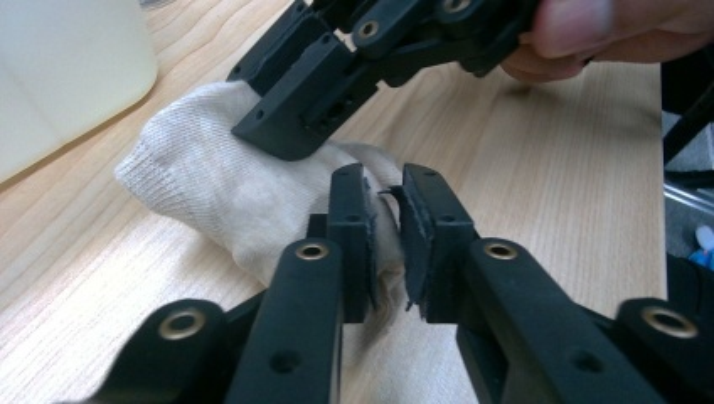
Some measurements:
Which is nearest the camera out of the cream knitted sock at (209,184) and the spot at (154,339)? The spot at (154,339).
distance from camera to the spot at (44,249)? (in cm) Approximately 11.8 centimeters.
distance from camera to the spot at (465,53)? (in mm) Approximately 90 millimeters.
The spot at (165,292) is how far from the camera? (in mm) Approximately 115 millimeters.
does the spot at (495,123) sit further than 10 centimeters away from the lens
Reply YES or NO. YES.
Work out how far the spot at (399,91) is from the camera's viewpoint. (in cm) Approximately 18.1 centimeters.
